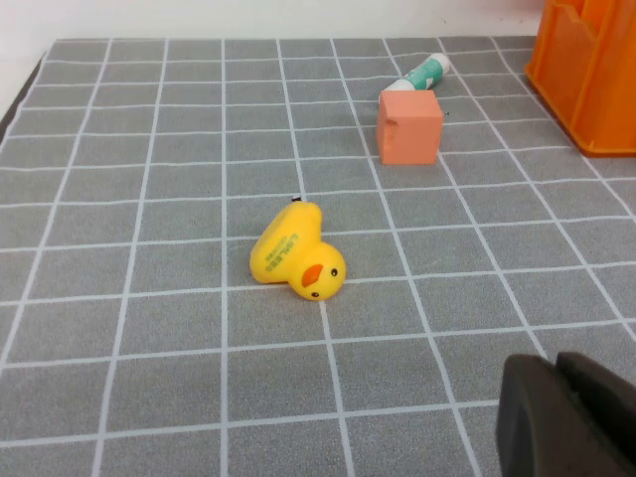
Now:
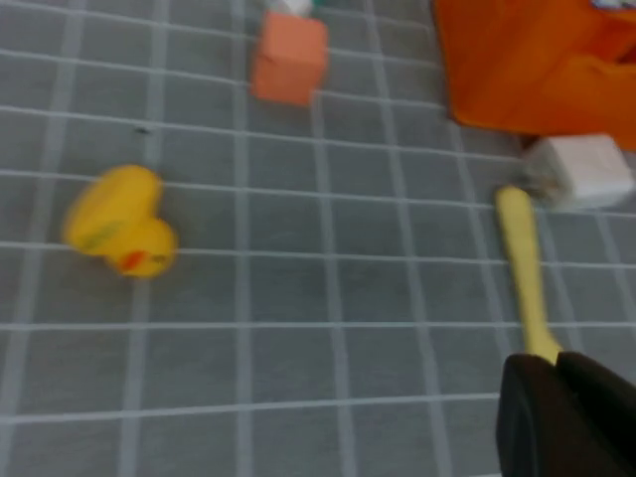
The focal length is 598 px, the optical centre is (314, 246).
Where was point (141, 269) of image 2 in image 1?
[322, 285]
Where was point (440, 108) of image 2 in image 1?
[567, 148]
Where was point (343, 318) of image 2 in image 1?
[529, 322]
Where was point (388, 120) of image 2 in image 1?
[516, 164]
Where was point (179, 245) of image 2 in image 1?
[348, 277]
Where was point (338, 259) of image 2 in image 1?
[508, 274]
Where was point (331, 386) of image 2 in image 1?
hidden
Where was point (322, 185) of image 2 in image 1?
[470, 218]
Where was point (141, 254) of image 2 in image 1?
[319, 269]
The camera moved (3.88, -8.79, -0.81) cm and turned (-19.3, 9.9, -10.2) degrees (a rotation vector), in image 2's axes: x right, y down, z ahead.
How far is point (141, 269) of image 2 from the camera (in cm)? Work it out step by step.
In image 1: (322, 285)
Lens distortion: small
Corrected for the turn = (322, 285) rotated by (19.3, -9.9, 10.2) degrees = (227, 70)
Parallax in y = 70 - 269 = -199 px
Pixels from centre = 70 - 246 = -176 px
Depth = (focal length · move down - pixels from centre · move ahead) / parallax = (598 · (-8.79) - (-176) · (-0.81)) / (-199) = (-5256.42 - 142.56) / (-199) = -5398.98 / (-199) = 27.1 cm
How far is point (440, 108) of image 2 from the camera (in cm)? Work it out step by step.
In image 1: (567, 148)
Lens distortion: small
Corrected for the turn = (567, 148) rotated by (19.3, -9.9, 10.2) degrees = (504, -23)
Parallax in y = -23 - 108 = -131 px
Pixels from centre = -23 - 246 = -269 px
Depth = (focal length · move down - pixels from centre · move ahead) / parallax = (598 · (-8.79) - (-269) · (-0.81)) / (-131) = (-5256.42 - 217.89) / (-131) = -5474.31 / (-131) = 41.8 cm
